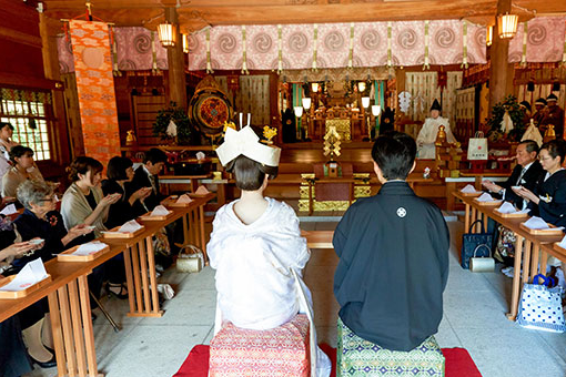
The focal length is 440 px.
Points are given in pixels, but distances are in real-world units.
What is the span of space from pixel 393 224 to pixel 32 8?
8642mm

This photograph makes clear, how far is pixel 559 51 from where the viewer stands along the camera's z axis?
7202 millimetres

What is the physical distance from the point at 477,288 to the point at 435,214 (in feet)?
8.51

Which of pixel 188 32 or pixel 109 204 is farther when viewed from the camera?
pixel 188 32

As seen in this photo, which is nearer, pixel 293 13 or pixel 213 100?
pixel 293 13

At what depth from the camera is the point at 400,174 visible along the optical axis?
2007 millimetres

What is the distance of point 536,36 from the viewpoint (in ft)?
23.8

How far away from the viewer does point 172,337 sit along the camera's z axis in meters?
3.47

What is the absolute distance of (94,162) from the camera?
13.4 feet

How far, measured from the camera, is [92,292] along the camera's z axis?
3.82 m

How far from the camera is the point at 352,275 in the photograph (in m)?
2.05

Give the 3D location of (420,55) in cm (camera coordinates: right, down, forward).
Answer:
(230, -220, 725)

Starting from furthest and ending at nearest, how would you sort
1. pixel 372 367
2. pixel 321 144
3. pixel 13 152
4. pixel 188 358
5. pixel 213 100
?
pixel 321 144 → pixel 213 100 → pixel 13 152 → pixel 188 358 → pixel 372 367

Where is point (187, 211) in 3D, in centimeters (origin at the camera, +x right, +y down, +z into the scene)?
(-101, 25, 477)

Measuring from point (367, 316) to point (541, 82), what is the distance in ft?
36.2

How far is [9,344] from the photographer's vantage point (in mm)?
2680

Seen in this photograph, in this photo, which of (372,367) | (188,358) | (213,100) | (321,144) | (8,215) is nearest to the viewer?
(372,367)

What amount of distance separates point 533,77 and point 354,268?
1106cm

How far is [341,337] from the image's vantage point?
7.09 feet

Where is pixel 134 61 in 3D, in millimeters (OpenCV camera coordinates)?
(-2630, -2267, 8323)

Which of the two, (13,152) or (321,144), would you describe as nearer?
(13,152)

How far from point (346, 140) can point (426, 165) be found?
23.1 ft

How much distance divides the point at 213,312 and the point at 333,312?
106 cm
